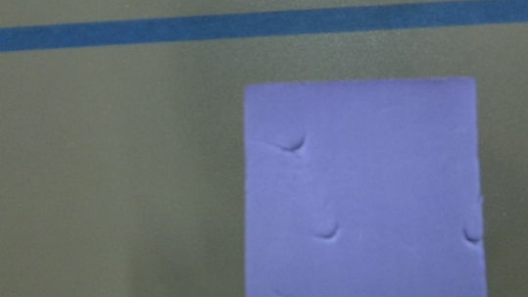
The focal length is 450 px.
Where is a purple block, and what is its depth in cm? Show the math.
Pixel: (364, 218)
Edge pixels: (246, 200), (480, 193)
Size in the image = √((480 − 246)² + (200 − 193)²) = 234 px
Real size ≈ 6.1 cm
Depth = focal length × real size ÷ size in the image = 450 × 6.1 ÷ 234 = 11.7 cm
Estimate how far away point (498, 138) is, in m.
0.177
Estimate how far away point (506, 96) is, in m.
0.178
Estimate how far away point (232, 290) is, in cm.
17.8
